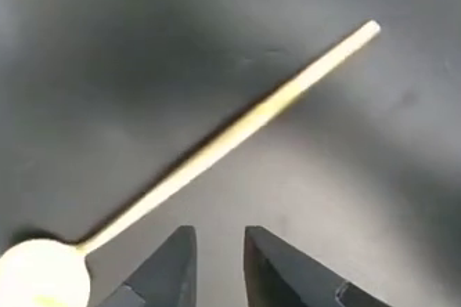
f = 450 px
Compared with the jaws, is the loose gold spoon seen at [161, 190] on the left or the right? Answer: Left
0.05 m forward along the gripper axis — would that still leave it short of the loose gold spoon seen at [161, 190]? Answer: Yes
